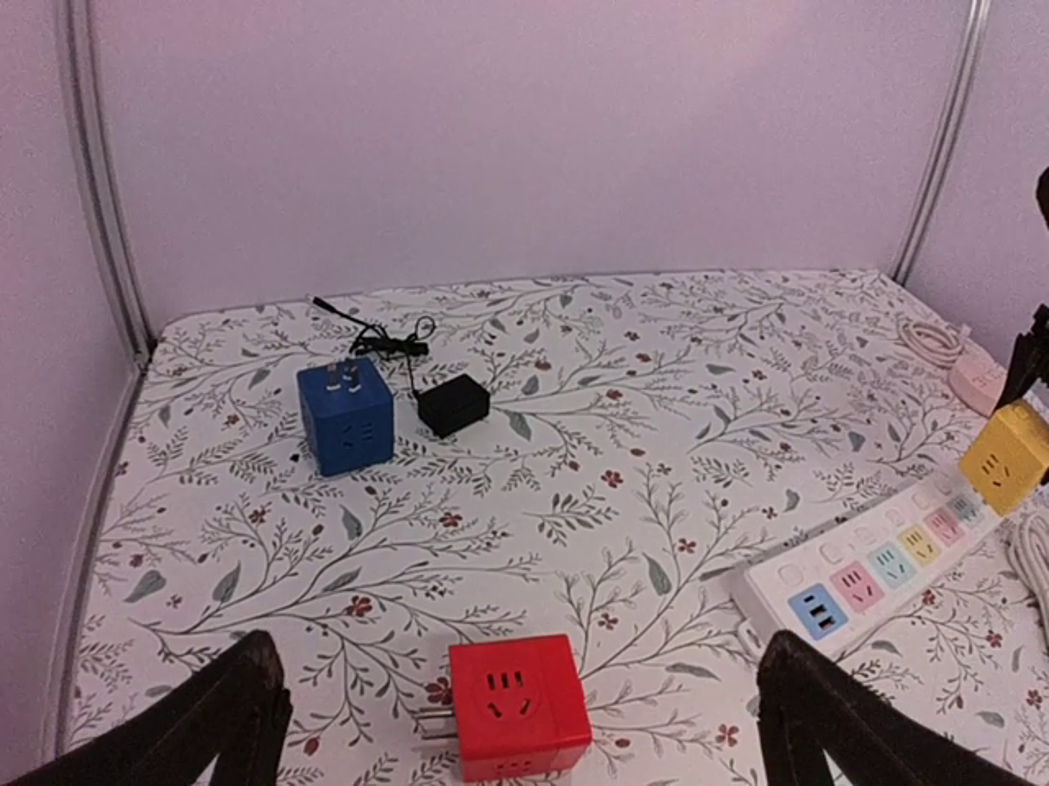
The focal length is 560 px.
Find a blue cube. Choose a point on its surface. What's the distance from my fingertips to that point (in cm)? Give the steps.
Where the fingertips would meet: at (521, 674), depth ≈ 9.3 cm
Blue cube: at (345, 397), depth ≈ 37.9 cm
Forward = object depth − fingertip depth = 37.9 − 9.3 = 28.6 cm
Right of the fingertips ≈ -12.3 cm
Down from the fingertips ≈ -4.4 cm
Total distance = √(forward² + right² + down²) = √(28.6² + (-12.3)² + (-4.4)²) = 31.4 cm
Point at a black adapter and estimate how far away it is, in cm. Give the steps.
Pixel: (453, 405)
Opposite edges: (422, 419), (485, 391)
Size in pixels = √((485 − 422)² + (419 − 391)²) = 69 px
Real size ≈ 5.5 cm
Distance = focal length × real size ÷ size in pixels = 560 × 5.5 ÷ 69 = 44.6 cm
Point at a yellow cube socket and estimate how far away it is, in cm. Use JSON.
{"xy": [1003, 465], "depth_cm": 29.8}
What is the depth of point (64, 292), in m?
0.384
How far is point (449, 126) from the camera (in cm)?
52.9
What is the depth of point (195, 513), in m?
0.353
